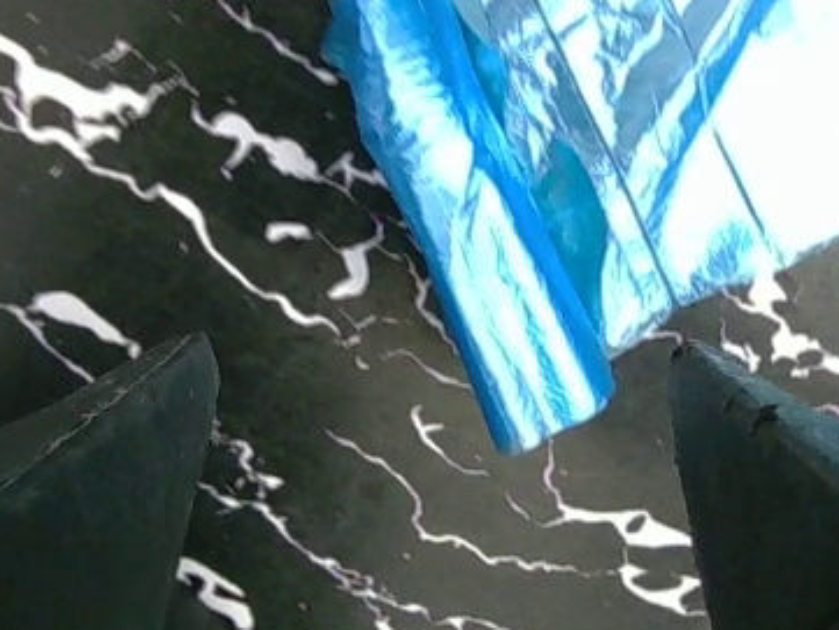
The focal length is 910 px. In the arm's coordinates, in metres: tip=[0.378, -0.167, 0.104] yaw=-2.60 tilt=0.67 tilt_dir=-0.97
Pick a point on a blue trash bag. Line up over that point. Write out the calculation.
Blue trash bag: pixel (735, 49)
Spot straight below the gripper: (451, 273)
Gap right in the picture ≈ 0.069 m
Gap up in the picture ≈ 0.052 m
Picture right, in the arm's axes = (cos(yaw), sin(yaw)) = (cos(-2.60), sin(-2.60)) = (-0.857, -0.516)
Picture up, in the arm's axes = (-sin(yaw), cos(yaw)) = (0.516, -0.857)
Move = gap right × picture right + gap up × picture up = 0.069 × (-0.857, -0.516) + 0.052 × (0.516, -0.857) = (-0.032, -0.080) m
New position = tip + move = (0.378, -0.167) + (-0.032, -0.080) = (0.346, -0.247) m
Length of the move = √((-0.032)² + (-0.080)²) = 0.086 m
Lined up to begin with (within 0.02 m)? 0.086 ≥ 0.02, so no
